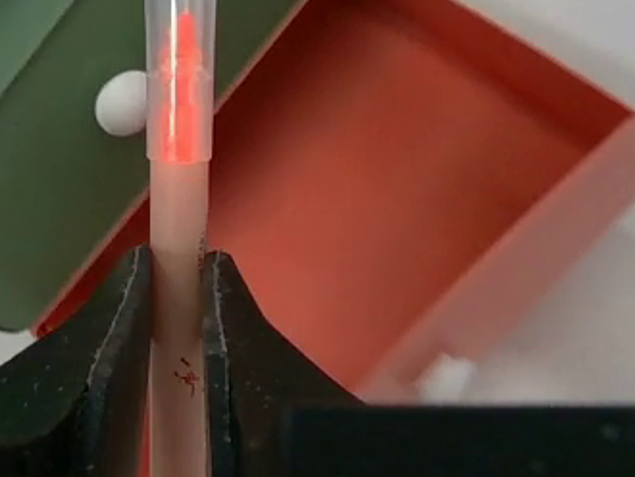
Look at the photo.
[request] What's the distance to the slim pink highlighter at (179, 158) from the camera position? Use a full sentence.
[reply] The slim pink highlighter at (179, 158) has a depth from the camera of 13.6 cm.
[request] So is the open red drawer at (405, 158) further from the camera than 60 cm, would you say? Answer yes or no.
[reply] no
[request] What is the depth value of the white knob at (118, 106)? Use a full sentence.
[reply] The depth of the white knob at (118, 106) is 21.4 cm.
